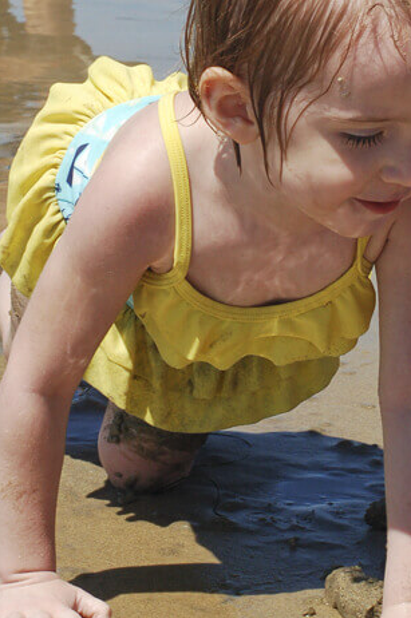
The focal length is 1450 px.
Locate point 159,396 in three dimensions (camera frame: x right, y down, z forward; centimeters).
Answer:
(-8, 15, 252)

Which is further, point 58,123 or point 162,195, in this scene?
point 58,123

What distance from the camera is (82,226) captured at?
2151 millimetres

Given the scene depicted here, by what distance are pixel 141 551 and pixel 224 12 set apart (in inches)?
34.5

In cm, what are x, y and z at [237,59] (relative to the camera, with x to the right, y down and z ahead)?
(4, -34, 198)

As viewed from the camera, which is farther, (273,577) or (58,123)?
(58,123)

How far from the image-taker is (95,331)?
7.18 ft

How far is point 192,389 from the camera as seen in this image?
8.26 feet

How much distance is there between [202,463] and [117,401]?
255mm

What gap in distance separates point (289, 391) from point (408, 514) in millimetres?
424

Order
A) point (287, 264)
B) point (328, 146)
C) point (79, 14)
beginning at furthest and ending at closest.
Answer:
point (79, 14), point (287, 264), point (328, 146)

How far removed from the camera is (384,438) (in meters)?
2.23

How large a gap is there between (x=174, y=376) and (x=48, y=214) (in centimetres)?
36

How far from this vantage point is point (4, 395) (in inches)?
86.8

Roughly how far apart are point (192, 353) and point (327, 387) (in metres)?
0.52

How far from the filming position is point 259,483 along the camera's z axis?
2.57 meters

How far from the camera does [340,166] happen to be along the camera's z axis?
6.31 ft

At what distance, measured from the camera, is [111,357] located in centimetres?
254

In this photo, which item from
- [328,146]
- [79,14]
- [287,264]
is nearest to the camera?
[328,146]

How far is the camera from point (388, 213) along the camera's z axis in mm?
2013

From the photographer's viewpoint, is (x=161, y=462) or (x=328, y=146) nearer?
(x=328, y=146)

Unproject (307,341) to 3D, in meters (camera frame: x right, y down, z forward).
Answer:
(0.16, 0.05, 2.36)

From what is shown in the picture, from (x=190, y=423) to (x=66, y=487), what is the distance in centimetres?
25
